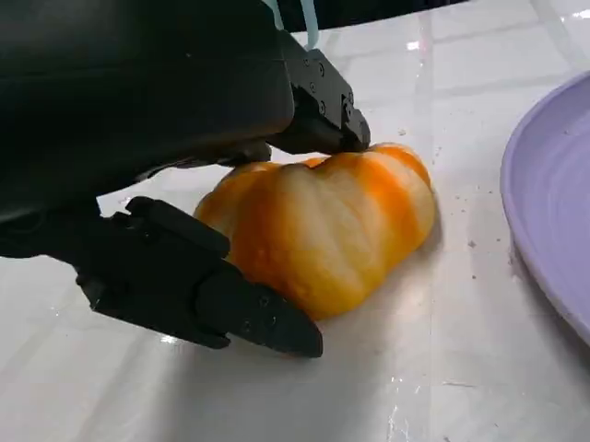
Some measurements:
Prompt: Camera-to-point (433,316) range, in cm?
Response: 13.3 centimeters.

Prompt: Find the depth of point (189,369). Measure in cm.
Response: 14.7 centimeters.

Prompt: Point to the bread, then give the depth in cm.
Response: (323,229), 12.0 centimeters

